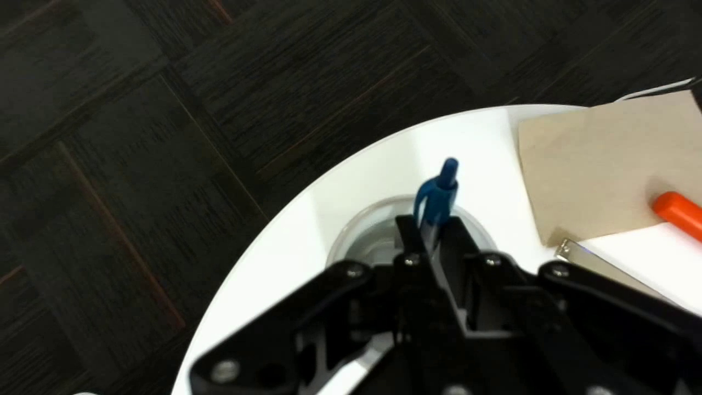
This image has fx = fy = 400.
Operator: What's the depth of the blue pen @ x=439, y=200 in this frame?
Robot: 6.3 inches
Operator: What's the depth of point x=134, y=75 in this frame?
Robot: 42.4 inches
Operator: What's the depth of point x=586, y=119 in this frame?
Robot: 13.0 inches
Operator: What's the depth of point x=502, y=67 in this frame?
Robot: 43.6 inches
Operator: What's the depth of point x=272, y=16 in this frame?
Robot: 43.9 inches
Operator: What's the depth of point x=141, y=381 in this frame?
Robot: 37.0 inches
